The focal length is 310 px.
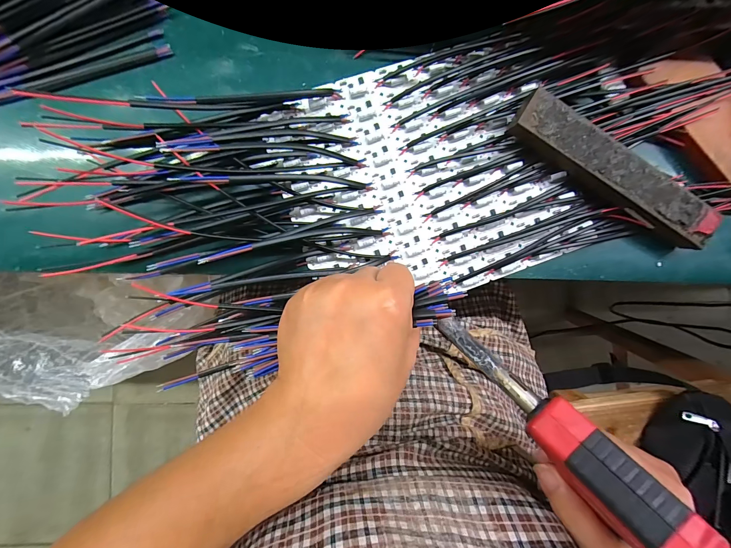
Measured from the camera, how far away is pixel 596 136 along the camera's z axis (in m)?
0.239

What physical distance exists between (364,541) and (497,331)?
10.23 inches

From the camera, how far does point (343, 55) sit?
25.6 centimetres

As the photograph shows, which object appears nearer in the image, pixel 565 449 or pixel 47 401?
pixel 565 449

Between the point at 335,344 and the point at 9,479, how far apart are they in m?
1.281

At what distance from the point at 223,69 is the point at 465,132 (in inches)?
7.95

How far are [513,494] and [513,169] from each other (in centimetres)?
24.0

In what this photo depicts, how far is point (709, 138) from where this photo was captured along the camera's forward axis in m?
0.263

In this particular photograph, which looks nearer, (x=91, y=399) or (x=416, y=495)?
(x=416, y=495)

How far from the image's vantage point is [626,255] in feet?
0.894

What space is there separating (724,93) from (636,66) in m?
0.074

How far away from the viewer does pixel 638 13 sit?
0.251 metres

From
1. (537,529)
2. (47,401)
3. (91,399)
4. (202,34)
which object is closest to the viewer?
(537,529)

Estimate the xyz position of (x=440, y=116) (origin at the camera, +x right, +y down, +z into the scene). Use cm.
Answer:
(6.3, -13.3, 25.8)

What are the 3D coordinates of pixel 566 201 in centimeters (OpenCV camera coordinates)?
(17.3, -6.3, 26.4)

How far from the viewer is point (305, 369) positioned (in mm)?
165

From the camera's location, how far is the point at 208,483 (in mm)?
161

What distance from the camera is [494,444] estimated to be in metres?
0.262

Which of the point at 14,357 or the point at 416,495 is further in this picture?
the point at 14,357

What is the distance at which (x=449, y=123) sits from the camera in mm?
260

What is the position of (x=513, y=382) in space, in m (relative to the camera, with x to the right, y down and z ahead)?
(0.092, 0.067, 0.191)

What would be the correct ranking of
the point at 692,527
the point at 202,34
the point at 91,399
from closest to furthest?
the point at 692,527
the point at 202,34
the point at 91,399

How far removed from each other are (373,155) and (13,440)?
1268 millimetres
